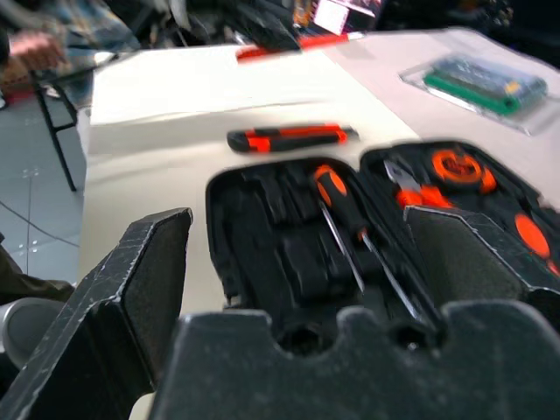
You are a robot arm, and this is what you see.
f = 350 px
the surface at (538, 270) depth (from camera):
2.3 inches
the surface at (271, 144) ↔ the surface at (538, 270) distance:
13.3 inches
the surface at (475, 216) distance from lens:
2.9 inches
range the surface at (323, 84) to the surface at (89, 136):
13.4 inches
the surface at (271, 144) or the surface at (323, 84) nearer camera:
the surface at (271, 144)
